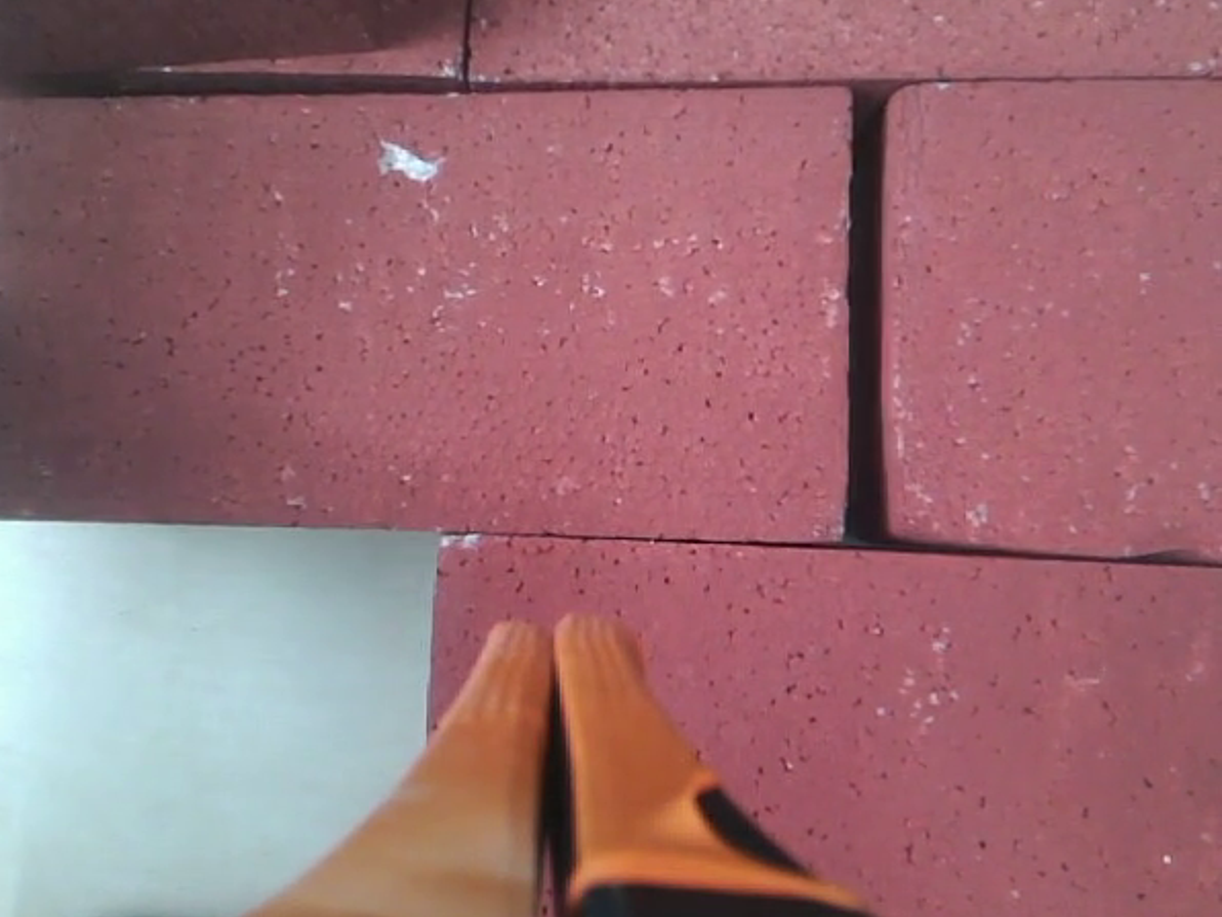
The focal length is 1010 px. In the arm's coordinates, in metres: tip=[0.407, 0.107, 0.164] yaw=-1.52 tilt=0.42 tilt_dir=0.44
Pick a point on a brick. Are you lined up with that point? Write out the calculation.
Brick: pixel (1054, 208)
Spot straight below the gripper: (641, 571)
Gap right in the image: about 0.099 m
Gap up in the image: about 0.092 m
Image right, in the arm's axes = (cos(yaw), sin(yaw)) = (cos(-1.52), sin(-1.52)) = (0.051, -0.999)
Image up, in the arm's axes = (-sin(yaw), cos(yaw)) = (0.999, 0.051)
Move = gap right * image right + gap up * image up = 0.099 * (0.051, -0.999) + 0.092 * (0.999, 0.051) = (0.097, -0.094) m
Target = tip + move = (0.407, 0.107) + (0.097, -0.094) = (0.504, 0.013) m
Distance to move = sqrt(0.097^2 + (-0.094)^2) = 0.135 m
Lined up (within 0.02 m)? 0.135 >= 0.02, so no
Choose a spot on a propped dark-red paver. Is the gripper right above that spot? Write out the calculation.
Propped dark-red paver: pixel (540, 314)
Spot straight below the gripper: (641, 571)
Gap right in the image: about -0.029 m
Gap up in the image: about 0.066 m
Image right, in the arm's axes = (cos(yaw), sin(yaw)) = (cos(-1.52), sin(-1.52)) = (0.051, -0.999)
Image up, in the arm's axes = (-sin(yaw), cos(yaw)) = (0.999, 0.051)
Move = gap right * image right + gap up * image up = -0.029 * (0.051, -0.999) + 0.066 * (0.999, 0.051) = (0.064, 0.032) m
Target = tip + move = (0.407, 0.107) + (0.064, 0.032) = (0.471, 0.139) m
Distance to move = sqrt(0.064^2 + 0.032^2) = 0.072 m
Lined up (within 0.02 m)? 0.072 >= 0.02, so no
